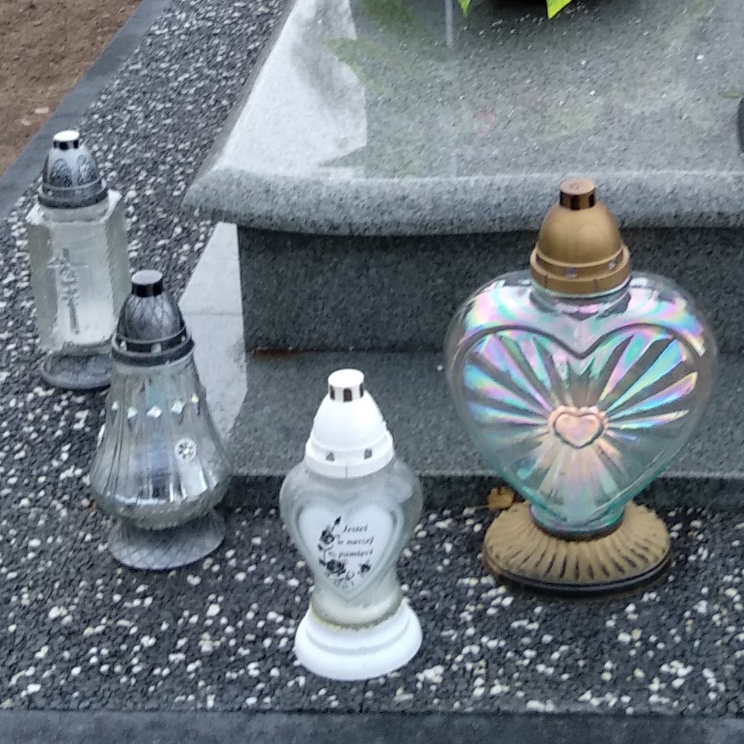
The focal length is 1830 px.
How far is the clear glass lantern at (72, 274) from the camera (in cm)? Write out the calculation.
Opposite edges: (70, 129), (87, 390)
Real span ≈ 29.2 cm
Span in pixels = √((87 - 70)² + (390 - 129)²) = 262 px
Depth = focal length × real span / span in pixels = 1830 × 29.2 / 262 = 204.0 cm
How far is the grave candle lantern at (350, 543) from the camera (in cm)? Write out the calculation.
Opposite edges: (350, 370), (350, 680)
Real span ≈ 27.0 cm
Span in pixels = 680 - 370 = 310 px
Depth = focal length × real span / span in pixels = 1830 × 27.0 / 310 = 159.4 cm
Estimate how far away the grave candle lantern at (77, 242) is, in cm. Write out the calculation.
Opposite edges: (69, 129), (88, 389)
Real span ≈ 29.2 cm
Span in pixels = √((88 - 69)² + (389 - 129)²) = 261 px
Depth = focal length × real span / span in pixels = 1830 × 29.2 / 261 = 204.7 cm
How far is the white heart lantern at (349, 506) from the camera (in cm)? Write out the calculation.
Opposite edges: (351, 368), (349, 681)
Real span ≈ 27.2 cm
Span in pixels = √((351 - 349)² + (681 - 368)²) = 313 px
Depth = focal length × real span / span in pixels = 1830 × 27.2 / 313 = 159.0 cm
